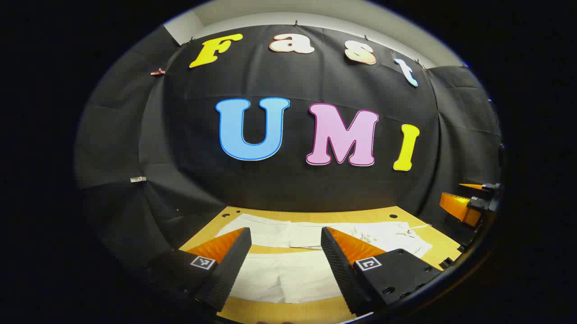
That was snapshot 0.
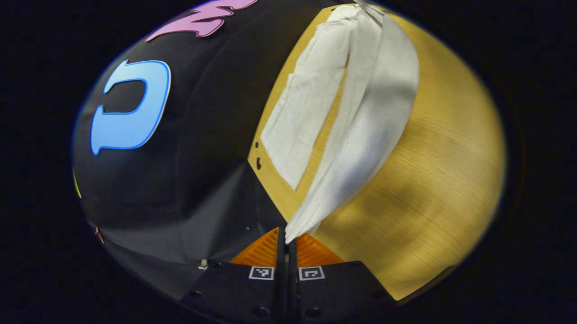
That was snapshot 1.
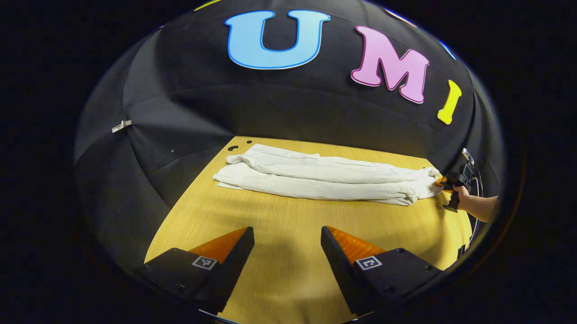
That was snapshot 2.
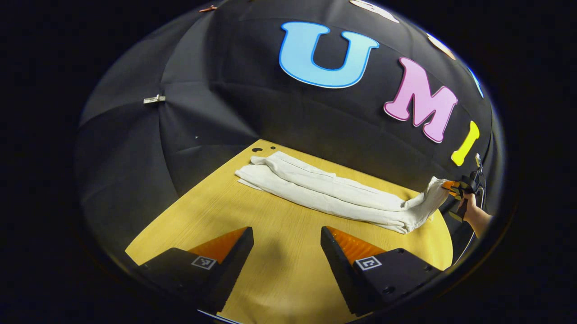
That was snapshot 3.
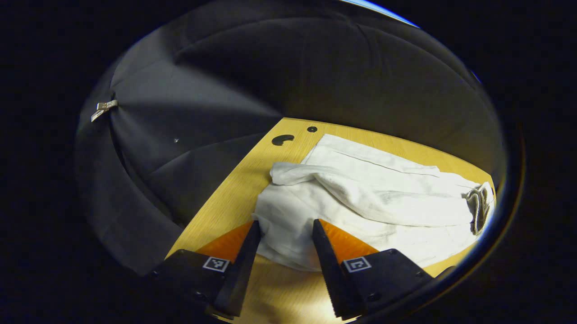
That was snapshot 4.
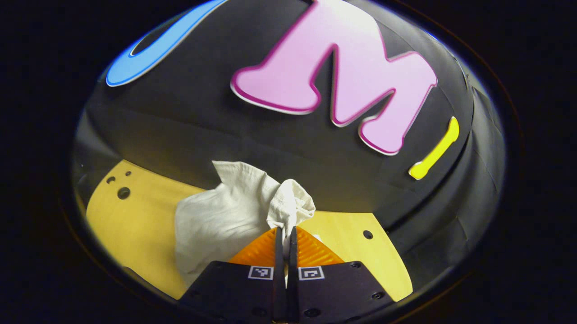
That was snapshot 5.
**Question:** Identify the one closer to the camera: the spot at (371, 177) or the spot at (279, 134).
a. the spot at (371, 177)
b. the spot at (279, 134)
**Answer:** b

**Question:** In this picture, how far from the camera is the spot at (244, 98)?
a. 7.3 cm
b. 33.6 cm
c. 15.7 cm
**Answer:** c

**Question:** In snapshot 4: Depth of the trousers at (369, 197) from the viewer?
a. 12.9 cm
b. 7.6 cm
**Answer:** a

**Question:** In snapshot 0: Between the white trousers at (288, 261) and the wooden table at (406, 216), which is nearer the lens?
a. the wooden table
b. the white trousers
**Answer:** b

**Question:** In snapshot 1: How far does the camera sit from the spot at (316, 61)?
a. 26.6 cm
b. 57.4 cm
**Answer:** a

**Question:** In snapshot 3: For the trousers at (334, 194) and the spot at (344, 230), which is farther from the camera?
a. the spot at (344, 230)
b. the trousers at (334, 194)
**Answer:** b

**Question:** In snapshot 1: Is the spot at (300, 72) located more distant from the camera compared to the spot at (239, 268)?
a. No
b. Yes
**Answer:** b

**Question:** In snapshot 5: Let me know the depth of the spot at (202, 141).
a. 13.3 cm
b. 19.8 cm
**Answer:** b

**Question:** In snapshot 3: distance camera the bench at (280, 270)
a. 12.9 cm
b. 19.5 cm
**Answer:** b

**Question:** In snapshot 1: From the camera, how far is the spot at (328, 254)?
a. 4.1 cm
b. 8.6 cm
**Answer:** b

